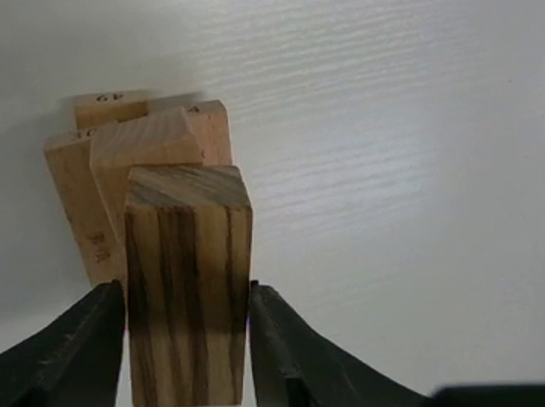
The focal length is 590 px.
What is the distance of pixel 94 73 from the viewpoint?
200 millimetres

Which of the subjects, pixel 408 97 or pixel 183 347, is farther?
pixel 408 97

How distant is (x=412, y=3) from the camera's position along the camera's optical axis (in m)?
0.219

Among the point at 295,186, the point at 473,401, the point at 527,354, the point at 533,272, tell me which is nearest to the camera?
the point at 473,401

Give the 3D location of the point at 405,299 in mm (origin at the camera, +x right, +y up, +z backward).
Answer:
(60, -44, -275)

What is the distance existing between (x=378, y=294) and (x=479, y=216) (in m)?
0.055

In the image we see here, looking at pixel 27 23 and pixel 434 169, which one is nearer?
pixel 27 23

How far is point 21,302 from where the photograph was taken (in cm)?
22.9

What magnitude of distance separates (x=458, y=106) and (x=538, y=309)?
12.0 centimetres

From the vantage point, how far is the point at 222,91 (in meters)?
0.214

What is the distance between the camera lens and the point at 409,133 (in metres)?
0.240

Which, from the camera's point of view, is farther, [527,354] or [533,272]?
[527,354]

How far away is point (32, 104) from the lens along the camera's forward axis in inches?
7.83

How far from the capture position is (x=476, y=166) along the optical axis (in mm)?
254

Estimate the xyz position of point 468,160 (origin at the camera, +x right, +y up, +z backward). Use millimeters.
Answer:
(80, 17, -252)

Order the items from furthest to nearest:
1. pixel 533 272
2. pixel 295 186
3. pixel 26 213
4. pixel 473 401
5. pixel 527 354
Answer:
pixel 527 354
pixel 533 272
pixel 295 186
pixel 26 213
pixel 473 401

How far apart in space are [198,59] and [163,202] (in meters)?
0.088

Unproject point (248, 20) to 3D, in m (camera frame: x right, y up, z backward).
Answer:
(-0.009, 0.063, -0.206)

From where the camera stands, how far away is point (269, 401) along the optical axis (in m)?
0.096

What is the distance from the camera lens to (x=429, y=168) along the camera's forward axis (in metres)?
0.249

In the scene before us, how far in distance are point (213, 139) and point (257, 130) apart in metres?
0.037

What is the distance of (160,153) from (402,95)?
0.112 metres
